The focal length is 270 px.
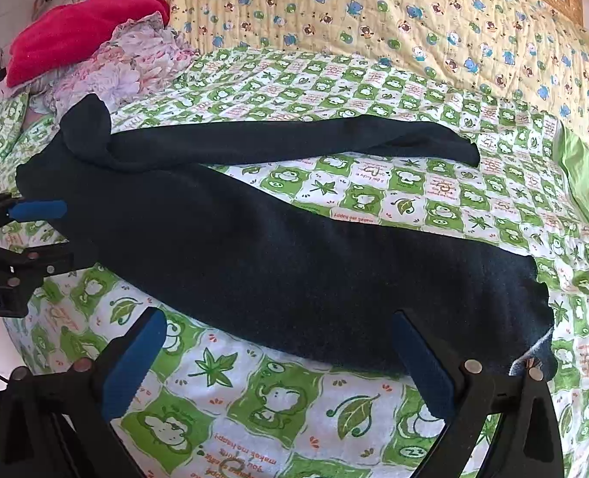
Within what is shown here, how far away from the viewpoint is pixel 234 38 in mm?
542

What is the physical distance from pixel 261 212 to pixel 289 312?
9.4cm

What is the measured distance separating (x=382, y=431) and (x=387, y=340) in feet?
0.170

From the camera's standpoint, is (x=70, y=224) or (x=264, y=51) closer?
(x=70, y=224)

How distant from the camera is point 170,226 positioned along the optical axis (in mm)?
207

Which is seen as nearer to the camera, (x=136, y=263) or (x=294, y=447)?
(x=294, y=447)

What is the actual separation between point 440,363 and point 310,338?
8.5cm

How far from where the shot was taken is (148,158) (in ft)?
0.917

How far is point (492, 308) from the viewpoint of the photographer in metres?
0.135

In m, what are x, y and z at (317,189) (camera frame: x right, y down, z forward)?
(0.022, -0.048, 0.252)

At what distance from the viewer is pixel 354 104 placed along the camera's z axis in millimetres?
402

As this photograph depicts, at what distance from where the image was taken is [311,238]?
0.198 metres

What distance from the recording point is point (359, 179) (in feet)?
0.865

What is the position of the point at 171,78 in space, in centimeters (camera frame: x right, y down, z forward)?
(-30.5, -40.5, 52.9)

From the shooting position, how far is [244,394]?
0.401 feet

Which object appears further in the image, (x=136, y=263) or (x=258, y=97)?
(x=258, y=97)

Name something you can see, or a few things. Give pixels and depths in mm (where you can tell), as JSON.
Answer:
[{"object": "floral cloth", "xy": [129, 64], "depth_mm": 460}, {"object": "red cloth", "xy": [78, 33]}, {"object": "pants", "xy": [281, 258], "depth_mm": 185}]

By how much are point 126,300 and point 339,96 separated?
1.453ft
